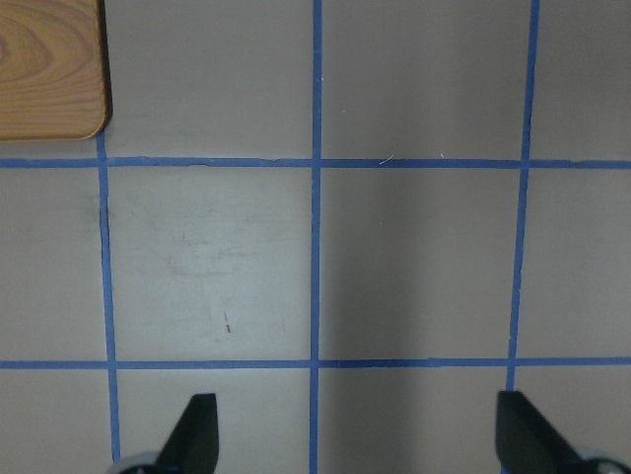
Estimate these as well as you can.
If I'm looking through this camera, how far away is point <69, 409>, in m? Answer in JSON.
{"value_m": 0.548}
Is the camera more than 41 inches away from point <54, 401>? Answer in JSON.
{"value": false}
